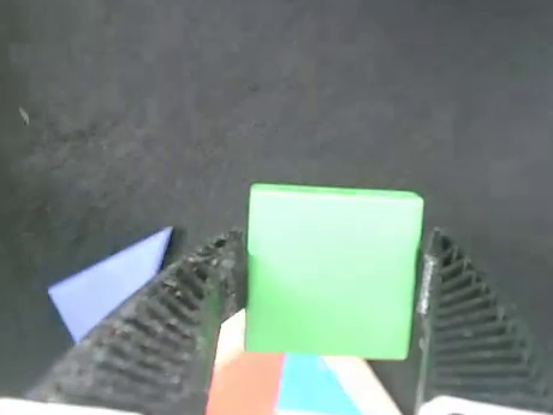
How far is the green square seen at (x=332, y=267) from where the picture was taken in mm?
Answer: 127
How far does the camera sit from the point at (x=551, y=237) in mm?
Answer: 212
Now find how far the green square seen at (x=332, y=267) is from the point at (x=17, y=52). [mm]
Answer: 150
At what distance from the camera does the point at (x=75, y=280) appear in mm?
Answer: 203
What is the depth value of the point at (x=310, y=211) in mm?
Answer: 124
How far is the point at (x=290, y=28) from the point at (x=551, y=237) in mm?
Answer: 130
